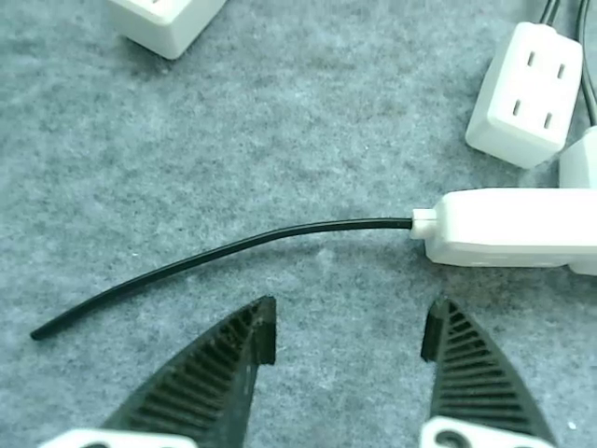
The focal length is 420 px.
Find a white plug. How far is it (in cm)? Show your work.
Position in the image: (519, 125)
Endpoints: (507, 160), (552, 27)
Size in the image = √((552 - 507)² + (160 - 27)²) = 140 px
Physical size ≈ 5.3 cm
Depth = focal length × physical size / size in the image = 420 × 5.3 / 140 = 15.9 cm
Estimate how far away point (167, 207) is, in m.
0.152
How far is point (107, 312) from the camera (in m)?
0.143
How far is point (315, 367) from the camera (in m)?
0.142
